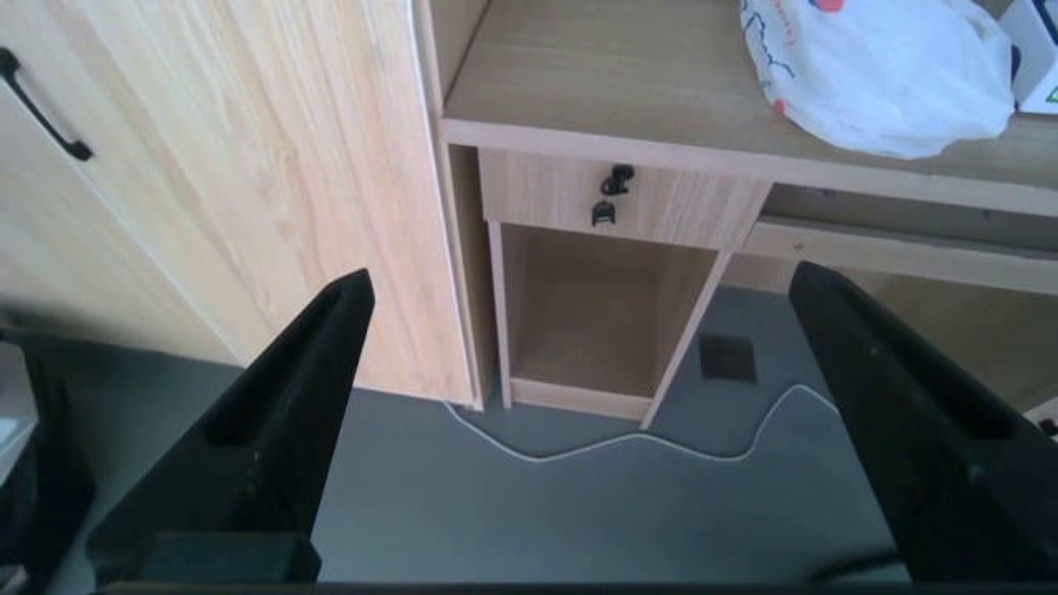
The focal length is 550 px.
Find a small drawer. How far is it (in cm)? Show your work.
Location: (681, 207)
Endpoints: (483, 185), (755, 216)
Size in pixels = √((755 - 483)² + (216 - 185)²) = 274 px
Physical size ≈ 29.2 cm
Distance = focal length × physical size / size in pixels = 550 × 29.2 / 274 = 58.6 cm
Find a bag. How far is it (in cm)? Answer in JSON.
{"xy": [883, 71], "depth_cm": 44.6}
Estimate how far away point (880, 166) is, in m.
0.49
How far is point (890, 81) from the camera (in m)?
0.45
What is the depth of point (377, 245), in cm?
69.8
